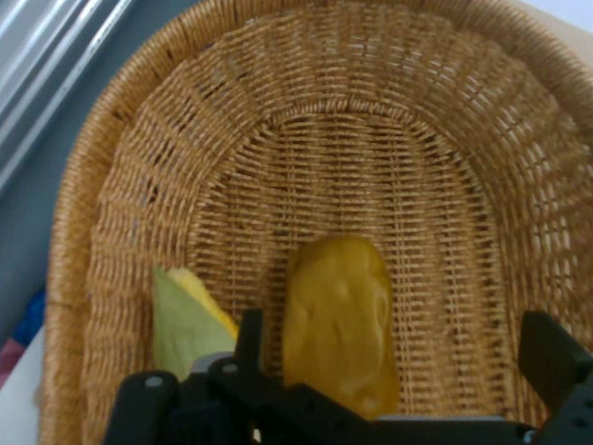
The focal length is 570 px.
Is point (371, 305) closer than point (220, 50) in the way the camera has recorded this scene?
Yes

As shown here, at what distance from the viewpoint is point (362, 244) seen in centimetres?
27.3

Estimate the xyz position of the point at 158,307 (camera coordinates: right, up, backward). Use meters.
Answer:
(-0.066, -0.041, -0.276)

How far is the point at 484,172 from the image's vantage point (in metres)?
0.32

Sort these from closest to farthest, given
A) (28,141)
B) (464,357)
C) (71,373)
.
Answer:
(71,373)
(464,357)
(28,141)

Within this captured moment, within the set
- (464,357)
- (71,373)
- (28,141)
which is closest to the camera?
(71,373)

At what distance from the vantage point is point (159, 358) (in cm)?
27.4

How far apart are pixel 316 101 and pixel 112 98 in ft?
0.38

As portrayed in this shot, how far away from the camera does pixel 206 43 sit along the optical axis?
0.30 meters

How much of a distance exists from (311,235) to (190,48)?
119 mm

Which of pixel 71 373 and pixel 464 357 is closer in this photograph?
pixel 71 373

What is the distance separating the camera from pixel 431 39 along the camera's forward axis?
0.31 m

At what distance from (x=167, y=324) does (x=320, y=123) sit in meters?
0.14

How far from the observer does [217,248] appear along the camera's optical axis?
325 millimetres

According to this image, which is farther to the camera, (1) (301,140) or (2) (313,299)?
(1) (301,140)

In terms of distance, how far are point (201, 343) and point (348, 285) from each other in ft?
0.24

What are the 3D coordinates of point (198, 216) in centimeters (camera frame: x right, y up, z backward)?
(-5.6, 0.3, -32.8)

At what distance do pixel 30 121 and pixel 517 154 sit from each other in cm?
31.8

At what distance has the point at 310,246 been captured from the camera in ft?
0.93

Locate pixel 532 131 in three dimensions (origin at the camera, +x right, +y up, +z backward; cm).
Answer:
(11.9, 4.6, -29.3)

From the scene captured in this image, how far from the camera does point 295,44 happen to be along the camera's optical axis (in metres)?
0.32

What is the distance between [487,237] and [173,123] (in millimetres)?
182

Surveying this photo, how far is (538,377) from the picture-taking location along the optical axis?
15.8 centimetres
